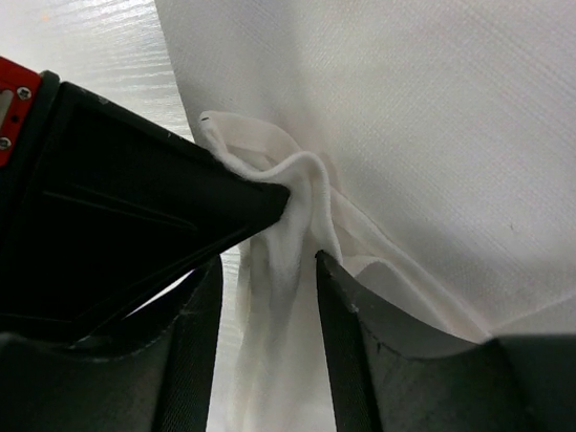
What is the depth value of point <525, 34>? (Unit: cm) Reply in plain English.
The range from the camera to point <525, 34> is 10 centimetres.
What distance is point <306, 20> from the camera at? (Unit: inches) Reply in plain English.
The range from the camera to point <306, 20> is 5 inches.
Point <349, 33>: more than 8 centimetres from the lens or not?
yes
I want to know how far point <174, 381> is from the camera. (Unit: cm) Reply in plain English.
The range from the camera to point <174, 381> is 8 centimetres.
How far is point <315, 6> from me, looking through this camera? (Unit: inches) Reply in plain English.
In camera coordinates, point <315, 6> has a depth of 5 inches.
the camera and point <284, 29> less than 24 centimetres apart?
yes
